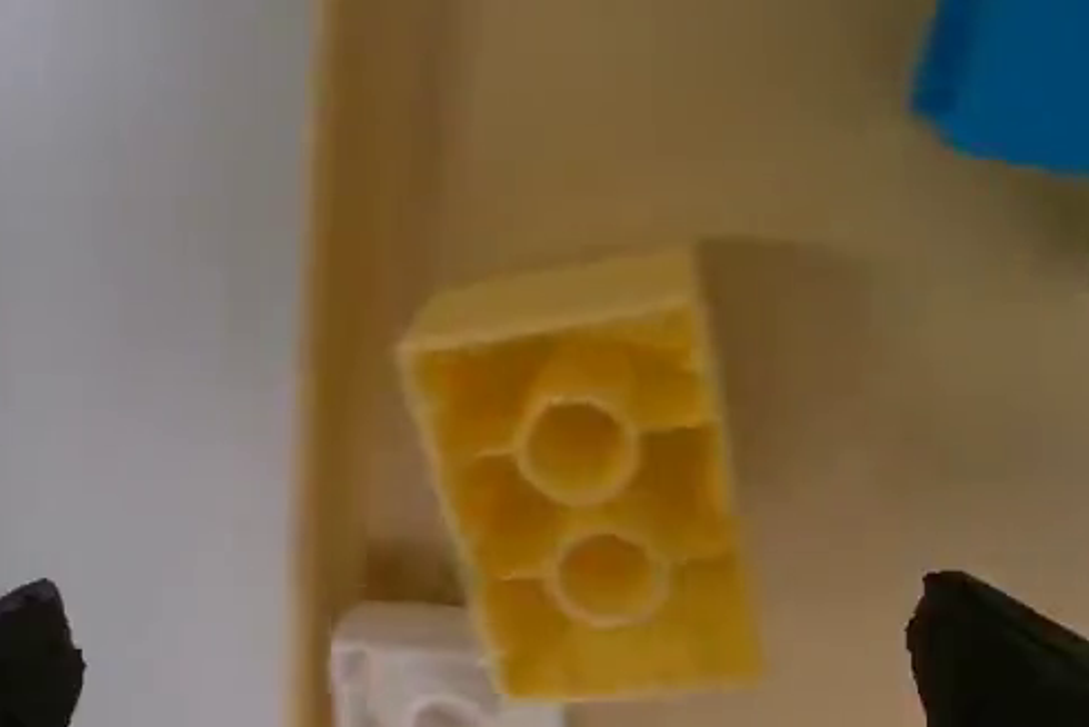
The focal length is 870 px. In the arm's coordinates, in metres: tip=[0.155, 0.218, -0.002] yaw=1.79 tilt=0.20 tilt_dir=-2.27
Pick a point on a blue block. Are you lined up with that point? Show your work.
Blue block: pixel (1054, 58)
Spot straight below the gripper: (505, 580)
Error right in the picture ≈ 0.046 m
Error up in the picture ≈ 0.059 m
Picture right, in the arm's axes = (cos(yaw), sin(yaw)) = (cos(1.79), sin(1.79)) = (-0.217, 0.976)
Picture up, in the arm's axes = (-sin(yaw), cos(yaw)) = (-0.976, -0.217)
Move = error right * picture right + error up * picture up = 0.046 * (-0.217, 0.976) + 0.059 * (-0.976, -0.217) = (-0.068, 0.032) m
New position = tip + move = (0.155, 0.218) + (-0.068, 0.032) = (0.087, 0.250) m
Distance to move = sqrt((-0.068)^2 + 0.032^2) = 0.075 m
Lined up (within 0.02 m)? 0.075 >= 0.02, so no
